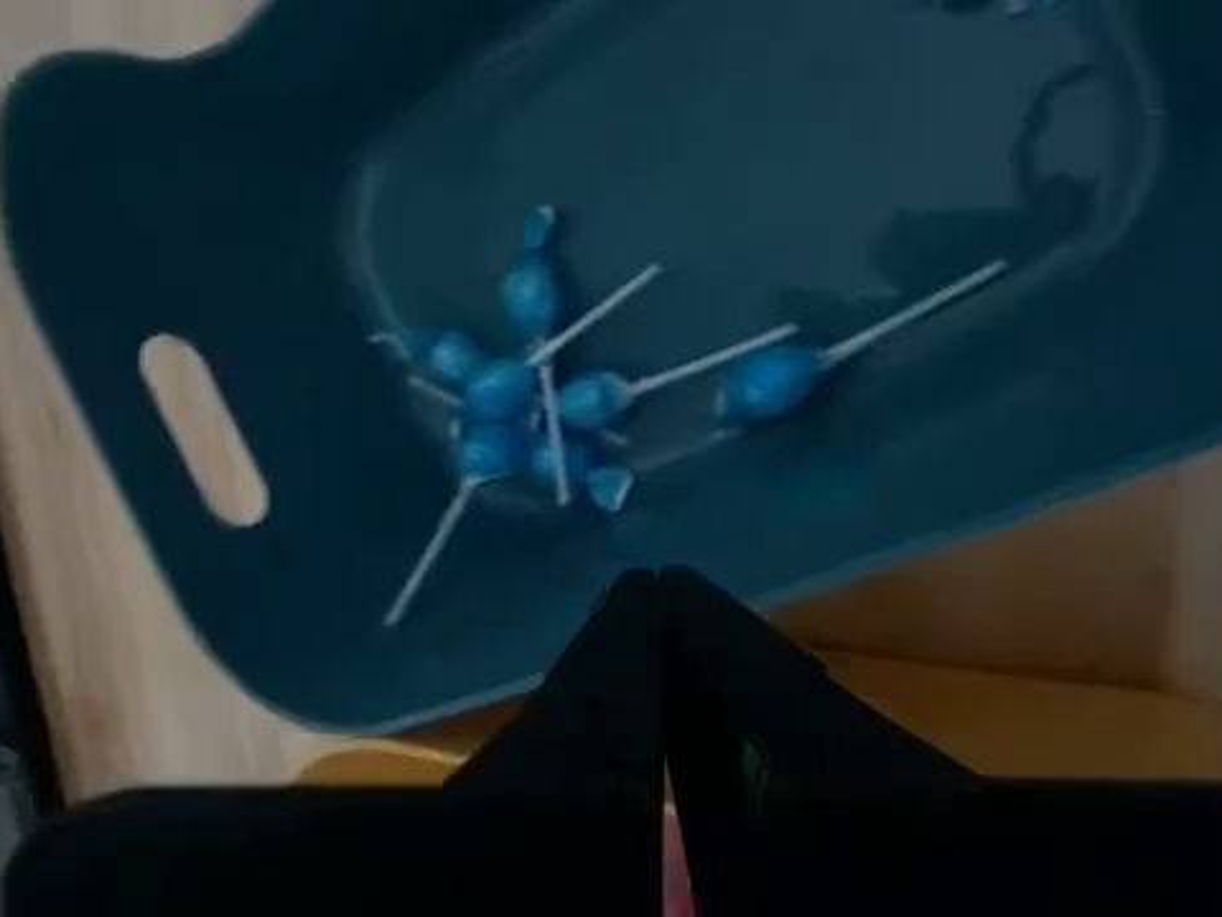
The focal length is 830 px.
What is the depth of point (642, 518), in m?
0.259
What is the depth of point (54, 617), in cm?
44.2
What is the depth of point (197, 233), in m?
0.252
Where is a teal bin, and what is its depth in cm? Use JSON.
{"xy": [268, 192], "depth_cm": 26.8}
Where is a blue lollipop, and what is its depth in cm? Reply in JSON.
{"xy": [772, 383], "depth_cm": 23.7}
